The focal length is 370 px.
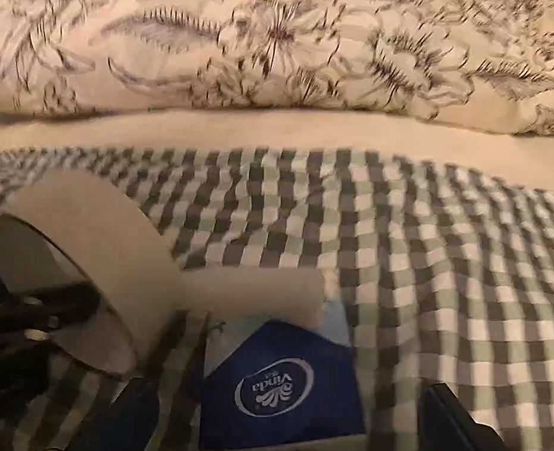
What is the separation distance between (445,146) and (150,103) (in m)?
0.276

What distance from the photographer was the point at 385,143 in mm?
283

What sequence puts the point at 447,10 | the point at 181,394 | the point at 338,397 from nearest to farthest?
the point at 338,397, the point at 181,394, the point at 447,10

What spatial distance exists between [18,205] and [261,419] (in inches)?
4.02

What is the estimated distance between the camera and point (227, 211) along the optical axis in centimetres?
21.0

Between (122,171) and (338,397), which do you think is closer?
(338,397)

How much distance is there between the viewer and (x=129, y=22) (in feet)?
0.986

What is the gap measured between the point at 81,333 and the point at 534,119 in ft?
1.383

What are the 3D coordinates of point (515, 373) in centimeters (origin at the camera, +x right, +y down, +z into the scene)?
(9.9, 5.7, 11.9)

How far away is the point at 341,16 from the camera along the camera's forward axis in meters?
0.294

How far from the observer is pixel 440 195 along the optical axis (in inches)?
8.04

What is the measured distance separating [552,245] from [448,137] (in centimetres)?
15.2

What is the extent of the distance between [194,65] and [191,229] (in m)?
0.184

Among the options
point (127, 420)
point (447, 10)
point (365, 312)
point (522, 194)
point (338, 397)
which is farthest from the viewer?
point (447, 10)

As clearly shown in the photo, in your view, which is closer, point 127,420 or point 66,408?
point 127,420

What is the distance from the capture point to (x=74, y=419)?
117mm

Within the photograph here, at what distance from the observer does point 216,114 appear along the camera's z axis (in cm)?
33.5

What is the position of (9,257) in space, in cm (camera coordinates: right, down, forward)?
(-10.6, 0.8, 11.7)

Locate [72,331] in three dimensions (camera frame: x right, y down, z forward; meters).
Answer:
(-0.095, 0.045, 0.145)

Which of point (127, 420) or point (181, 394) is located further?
point (181, 394)

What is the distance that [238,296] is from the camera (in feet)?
0.432

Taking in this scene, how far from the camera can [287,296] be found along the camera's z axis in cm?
12.6

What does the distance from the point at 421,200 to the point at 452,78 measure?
17.9cm
